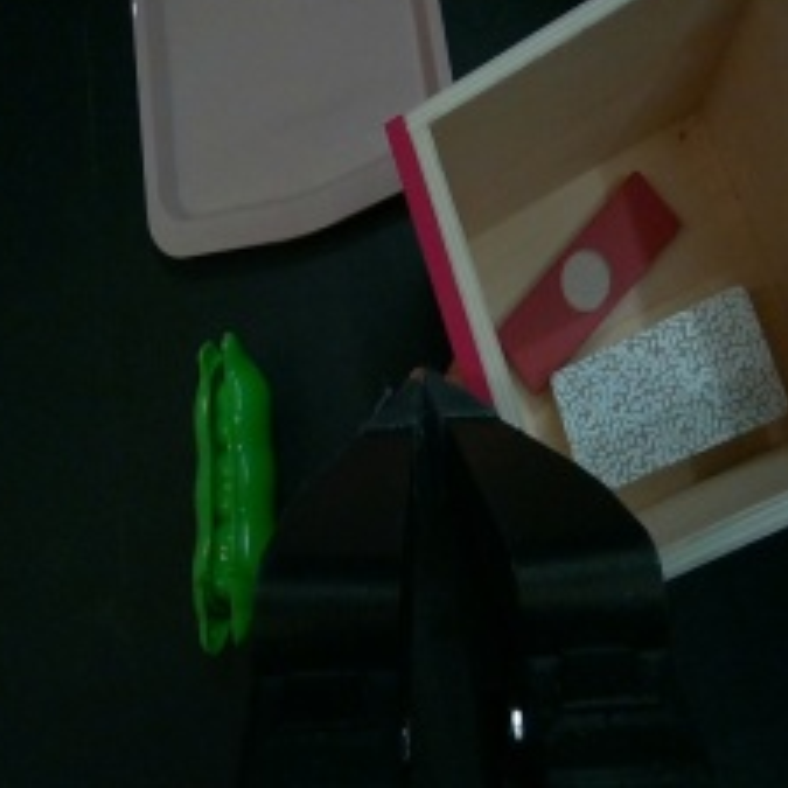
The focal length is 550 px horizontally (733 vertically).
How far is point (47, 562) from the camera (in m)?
0.23
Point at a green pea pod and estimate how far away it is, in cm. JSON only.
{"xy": [232, 411], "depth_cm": 20.6}
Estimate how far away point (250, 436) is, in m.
0.21
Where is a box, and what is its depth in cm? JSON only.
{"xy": [716, 71], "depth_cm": 20.1}
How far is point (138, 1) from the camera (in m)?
0.28
